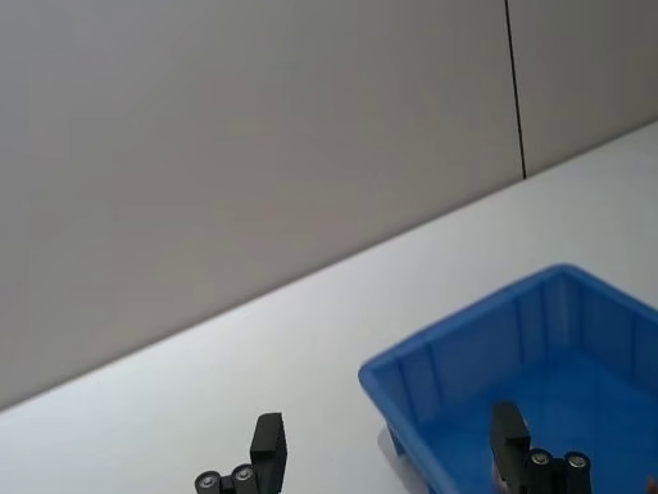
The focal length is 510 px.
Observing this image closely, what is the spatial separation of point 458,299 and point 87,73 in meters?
0.394

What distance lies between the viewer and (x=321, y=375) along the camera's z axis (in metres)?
0.443

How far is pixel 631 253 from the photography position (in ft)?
1.515

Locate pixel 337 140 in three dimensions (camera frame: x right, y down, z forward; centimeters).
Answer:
(1.1, -11.7, 56.0)

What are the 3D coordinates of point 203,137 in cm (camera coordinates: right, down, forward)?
(-12.4, -10.8, 51.1)

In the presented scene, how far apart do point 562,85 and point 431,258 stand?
0.300 meters

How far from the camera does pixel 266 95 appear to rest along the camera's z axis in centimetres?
51.7

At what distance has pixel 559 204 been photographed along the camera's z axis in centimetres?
57.6

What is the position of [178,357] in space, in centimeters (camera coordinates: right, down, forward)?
(-15.3, 11.3, 52.6)

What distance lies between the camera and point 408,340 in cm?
34.0

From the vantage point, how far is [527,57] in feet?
1.972

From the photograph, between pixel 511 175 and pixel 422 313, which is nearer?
pixel 422 313

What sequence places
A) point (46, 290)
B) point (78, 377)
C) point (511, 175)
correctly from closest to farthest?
point (46, 290) < point (78, 377) < point (511, 175)

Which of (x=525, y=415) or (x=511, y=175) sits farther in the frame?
(x=511, y=175)

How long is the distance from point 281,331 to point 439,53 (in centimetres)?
35.1

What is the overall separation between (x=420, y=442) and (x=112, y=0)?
0.433m

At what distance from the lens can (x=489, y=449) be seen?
0.325 meters

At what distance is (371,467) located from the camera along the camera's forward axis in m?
0.347

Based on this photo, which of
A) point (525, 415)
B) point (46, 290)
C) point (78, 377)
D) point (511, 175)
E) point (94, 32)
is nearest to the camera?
point (525, 415)

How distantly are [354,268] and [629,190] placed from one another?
328 mm

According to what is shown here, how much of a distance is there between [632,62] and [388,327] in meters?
0.513

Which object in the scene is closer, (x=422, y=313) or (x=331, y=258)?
(x=422, y=313)

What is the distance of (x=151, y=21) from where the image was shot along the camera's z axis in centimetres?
46.2
